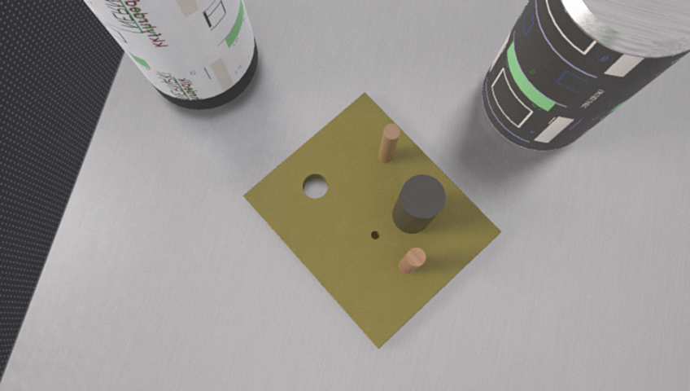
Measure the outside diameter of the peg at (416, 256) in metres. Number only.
0.009
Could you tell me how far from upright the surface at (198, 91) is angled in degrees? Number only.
0
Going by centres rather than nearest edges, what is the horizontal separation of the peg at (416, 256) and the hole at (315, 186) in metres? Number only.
0.066
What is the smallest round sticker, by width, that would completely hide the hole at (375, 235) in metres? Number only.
0.005
